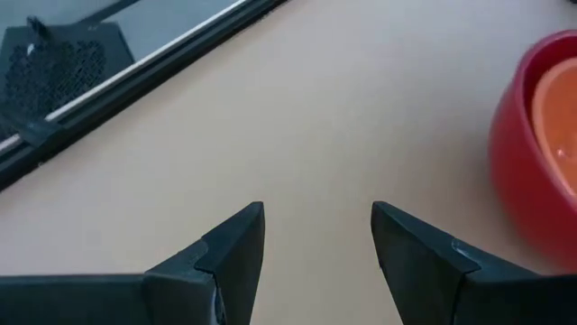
<question>Does the spot at x=471, y=206 fall at a range of less than 0.7 metres from the camera? True or false?</question>
<answer>True</answer>
<question>What's the depth to the spot at x=404, y=203? Report lengths in m.</question>
<answer>0.294 metres</answer>
<question>Between the spot at x=350, y=119 and the spot at x=431, y=23, which is nearer the lens?</question>
<answer>The spot at x=350, y=119</answer>
<question>closer one? the spot at x=557, y=88 / the spot at x=26, y=92</question>
<answer>The spot at x=557, y=88</answer>
<question>What's the camera depth reading for the spot at x=287, y=34? Report lengths in m.</question>
<answer>0.398 metres</answer>
<question>Please give distance of the spot at x=350, y=119 from the spot at x=471, y=206. Report lengths in m.</question>
<answer>0.157 metres</answer>
<question>Could you work out the distance between the spot at x=557, y=88 and the spot at x=287, y=34? Report lengths in m.</question>
<answer>0.302 metres</answer>
<question>how far away is the spot at x=26, y=92 from the spot at x=404, y=203
Report lengths in m.</question>
<answer>0.835 metres</answer>
